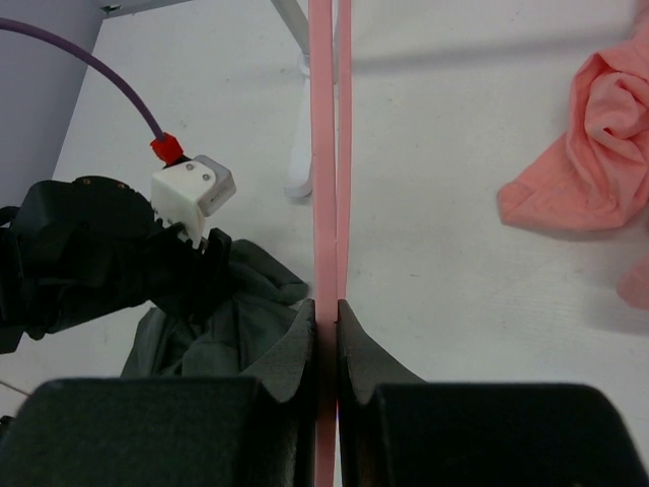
Checking: how far is the surface at [268, 366] from my camera right now, in millimetres? Format: JSON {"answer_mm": 87}
What distance is the surface at [537, 400] from the camera at, in millimetres? Format: JSON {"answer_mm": 33}
Find the depth of the surface at [557, 302]. Report lengths in millimetres. Format: JSON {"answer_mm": 363}
Please tell me the depth of the surface at [405, 149] as seen from the camera. Report lengths in millimetres. Format: JSON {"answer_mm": 460}
Estimate the distance that separates the surface at [92, 146] and the surface at [405, 149]. Report lengths in millimetres. Format: JSON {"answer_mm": 574}
How far back from the lens is the surface at [176, 75], in millimetres? Format: JSON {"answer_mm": 658}
Need depth of the surface at [621, 386] from the camera. Report lengths in millimetres. Format: JSON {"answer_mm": 330}
At what distance from the camera does the surface at [92, 146] appear, in millimetres? Format: JSON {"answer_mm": 707}
